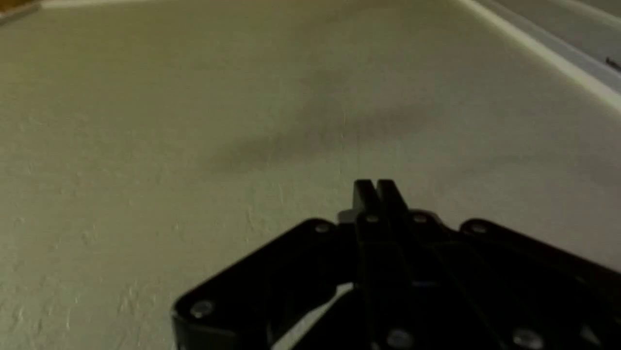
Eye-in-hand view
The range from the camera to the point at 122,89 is 0.584 metres.
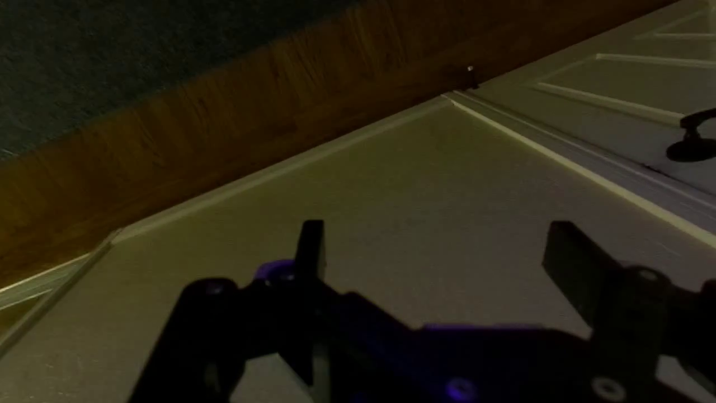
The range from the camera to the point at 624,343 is 0.082 metres.
